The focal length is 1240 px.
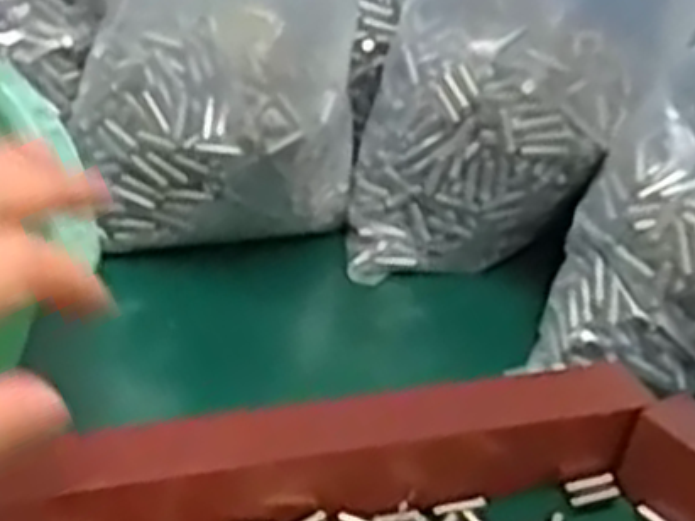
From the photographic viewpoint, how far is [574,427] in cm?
46.8

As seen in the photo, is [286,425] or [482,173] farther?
[482,173]

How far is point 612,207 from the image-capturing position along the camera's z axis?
53.1cm

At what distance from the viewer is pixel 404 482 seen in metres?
0.445

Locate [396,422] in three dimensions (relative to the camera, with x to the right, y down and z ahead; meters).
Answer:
(0.016, 0.056, 0.441)

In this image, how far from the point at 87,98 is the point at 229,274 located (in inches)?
4.09

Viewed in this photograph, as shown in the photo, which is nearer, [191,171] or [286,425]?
[286,425]

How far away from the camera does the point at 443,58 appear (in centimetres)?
56.9

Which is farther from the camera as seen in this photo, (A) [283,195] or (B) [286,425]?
(A) [283,195]

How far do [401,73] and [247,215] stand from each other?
10.2 cm

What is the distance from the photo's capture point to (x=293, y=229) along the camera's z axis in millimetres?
581

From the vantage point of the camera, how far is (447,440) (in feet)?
1.467

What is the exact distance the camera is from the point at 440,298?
23.12 inches

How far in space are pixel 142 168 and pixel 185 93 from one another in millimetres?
37

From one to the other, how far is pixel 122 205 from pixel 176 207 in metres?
0.025

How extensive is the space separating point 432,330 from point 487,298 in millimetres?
31

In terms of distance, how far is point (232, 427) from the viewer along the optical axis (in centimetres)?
41.5

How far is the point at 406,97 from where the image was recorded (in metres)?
0.578

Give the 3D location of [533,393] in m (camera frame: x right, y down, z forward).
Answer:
(0.066, 0.048, 0.468)

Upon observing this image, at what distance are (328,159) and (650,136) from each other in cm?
13.6

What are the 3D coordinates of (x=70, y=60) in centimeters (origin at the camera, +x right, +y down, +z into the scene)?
(-13.2, -9.6, 57.7)
